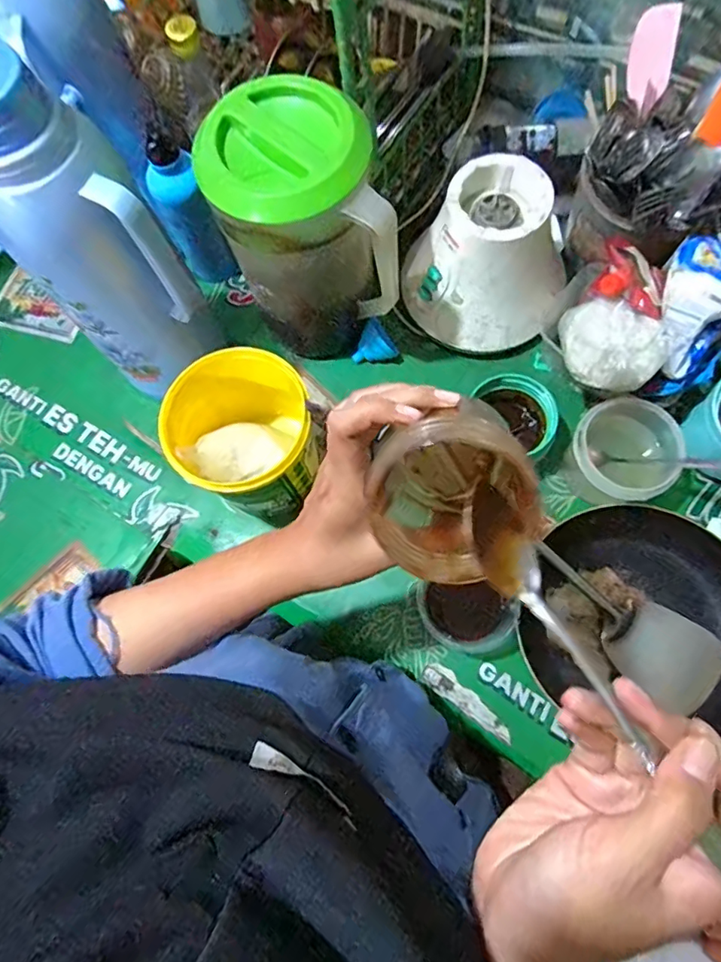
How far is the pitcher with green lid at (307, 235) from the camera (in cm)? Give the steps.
Opposite edges: (227, 93), (354, 353)
Physical size ≈ 30.0 cm
Size in pixels = √((354 − 227)² + (353 − 93)²) = 289 px
Focal length ≈ 530 px
Distance from the camera = focal length × physical size ÷ size in pixels = 530 × 30.0 ÷ 289 = 55.0 cm
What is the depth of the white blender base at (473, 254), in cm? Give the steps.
Opposite edges: (487, 154), (487, 355)
Physical size ≈ 22.6 cm
Size in pixels = 355 − 154 = 201 px
Distance from the camera = focal length × physical size ÷ size in pixels = 530 × 22.6 ÷ 201 = 59.6 cm
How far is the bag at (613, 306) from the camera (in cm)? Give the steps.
Opposite edges: (613, 239), (613, 394)
Physical size ≈ 14.9 cm
Size in pixels = 394 − 239 = 155 px
Distance from the camera = focal length × physical size ÷ size in pixels = 530 × 14.9 ÷ 155 = 50.9 cm
